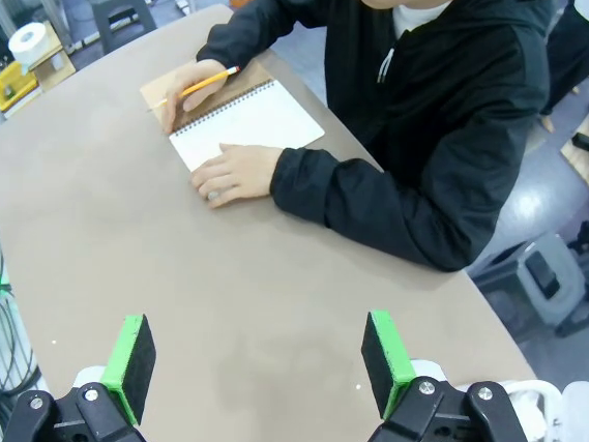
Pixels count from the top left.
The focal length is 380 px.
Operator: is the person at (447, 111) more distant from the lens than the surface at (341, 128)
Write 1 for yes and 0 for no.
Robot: 0
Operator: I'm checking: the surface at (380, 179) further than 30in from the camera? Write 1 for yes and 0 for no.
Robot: 0
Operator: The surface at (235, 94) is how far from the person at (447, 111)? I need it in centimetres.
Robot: approx. 34.3cm
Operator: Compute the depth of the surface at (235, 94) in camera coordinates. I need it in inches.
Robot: approx. 23.9in
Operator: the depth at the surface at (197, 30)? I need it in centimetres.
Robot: approx. 68.3cm
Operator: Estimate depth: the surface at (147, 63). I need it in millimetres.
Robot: approx. 645mm
